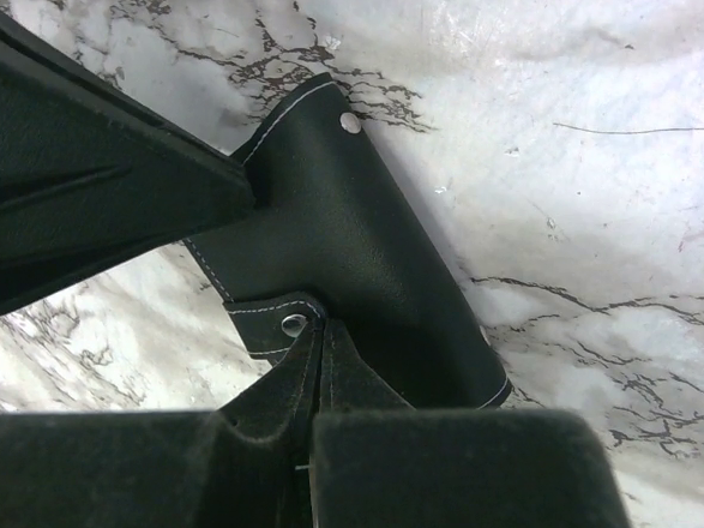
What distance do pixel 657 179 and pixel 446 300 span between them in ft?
0.20

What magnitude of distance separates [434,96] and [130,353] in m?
0.20

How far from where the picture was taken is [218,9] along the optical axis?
0.488ft

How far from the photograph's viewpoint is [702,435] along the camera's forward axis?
12.7cm

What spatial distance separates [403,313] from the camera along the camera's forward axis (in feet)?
0.44

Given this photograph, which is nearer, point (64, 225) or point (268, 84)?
point (64, 225)

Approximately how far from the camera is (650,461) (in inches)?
5.35

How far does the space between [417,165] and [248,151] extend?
50mm

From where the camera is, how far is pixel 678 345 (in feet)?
0.40

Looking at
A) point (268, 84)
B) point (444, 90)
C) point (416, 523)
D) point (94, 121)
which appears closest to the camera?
point (416, 523)

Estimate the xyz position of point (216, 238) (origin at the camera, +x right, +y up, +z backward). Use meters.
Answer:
(-0.045, 0.009, -0.156)

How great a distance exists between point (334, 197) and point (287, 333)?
47 millimetres

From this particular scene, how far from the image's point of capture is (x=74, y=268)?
116mm

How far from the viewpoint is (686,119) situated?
10.5cm

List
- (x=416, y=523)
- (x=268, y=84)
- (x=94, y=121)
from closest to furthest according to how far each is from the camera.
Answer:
(x=416, y=523) < (x=94, y=121) < (x=268, y=84)

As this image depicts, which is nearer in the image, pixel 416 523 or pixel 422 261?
pixel 416 523

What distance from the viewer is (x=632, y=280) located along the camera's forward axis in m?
0.12

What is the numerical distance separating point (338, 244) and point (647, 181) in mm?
80

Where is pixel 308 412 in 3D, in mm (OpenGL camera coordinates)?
(-7, -24, -77)

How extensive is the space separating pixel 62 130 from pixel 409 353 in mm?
104

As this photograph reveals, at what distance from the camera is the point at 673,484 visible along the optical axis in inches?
5.31

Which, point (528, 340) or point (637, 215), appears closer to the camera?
point (637, 215)

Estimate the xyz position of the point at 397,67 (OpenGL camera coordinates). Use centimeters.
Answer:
(1.3, 5.4, -13.0)
